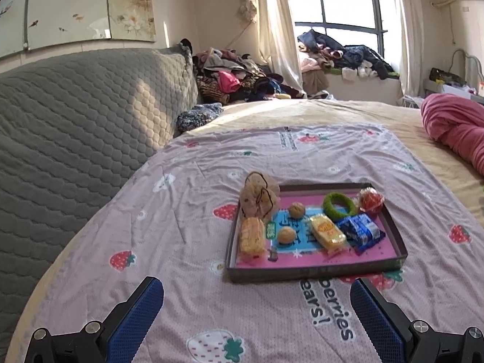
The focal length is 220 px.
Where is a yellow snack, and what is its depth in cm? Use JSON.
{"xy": [253, 239], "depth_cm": 37.6}
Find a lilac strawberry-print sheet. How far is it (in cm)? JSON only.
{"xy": [228, 360], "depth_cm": 24.2}
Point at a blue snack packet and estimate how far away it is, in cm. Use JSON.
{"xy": [359, 227], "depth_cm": 37.0}
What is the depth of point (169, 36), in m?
1.402
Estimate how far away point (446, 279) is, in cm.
27.0
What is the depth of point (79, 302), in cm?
29.6
